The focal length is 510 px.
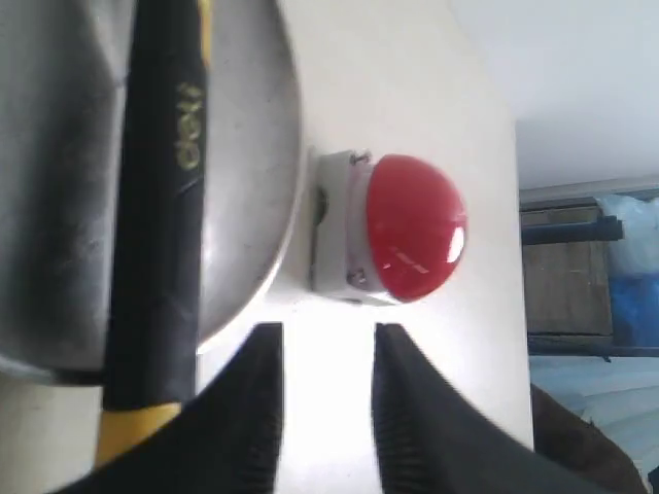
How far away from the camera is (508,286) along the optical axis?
75.8cm

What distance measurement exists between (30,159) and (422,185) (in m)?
0.196

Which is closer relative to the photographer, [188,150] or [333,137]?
[188,150]

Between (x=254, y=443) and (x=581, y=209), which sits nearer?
(x=254, y=443)

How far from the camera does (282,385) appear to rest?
110 mm

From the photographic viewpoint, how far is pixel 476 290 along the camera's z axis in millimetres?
601

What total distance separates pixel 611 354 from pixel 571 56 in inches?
68.50

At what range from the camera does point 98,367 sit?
16.0 centimetres

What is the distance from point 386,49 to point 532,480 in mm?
400

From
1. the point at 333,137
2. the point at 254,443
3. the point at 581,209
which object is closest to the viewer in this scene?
the point at 254,443

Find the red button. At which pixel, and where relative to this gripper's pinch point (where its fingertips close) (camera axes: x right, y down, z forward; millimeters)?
(412, 226), offset (45, -30, 160)

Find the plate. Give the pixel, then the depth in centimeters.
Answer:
[247, 154], 24.1 centimeters

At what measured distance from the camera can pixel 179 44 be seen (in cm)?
15.0

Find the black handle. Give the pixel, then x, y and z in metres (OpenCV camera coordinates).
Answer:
(160, 206), at (-0.049, -0.005, 0.148)

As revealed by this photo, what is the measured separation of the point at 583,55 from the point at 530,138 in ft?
1.006

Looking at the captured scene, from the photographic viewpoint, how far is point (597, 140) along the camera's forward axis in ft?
3.289

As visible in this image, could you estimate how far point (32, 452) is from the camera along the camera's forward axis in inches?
5.99

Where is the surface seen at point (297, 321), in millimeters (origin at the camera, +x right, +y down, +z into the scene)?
(-17, 53, 276)

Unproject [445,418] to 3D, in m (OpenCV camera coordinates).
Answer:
(0.018, 0.029, 0.077)

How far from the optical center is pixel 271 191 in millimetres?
247
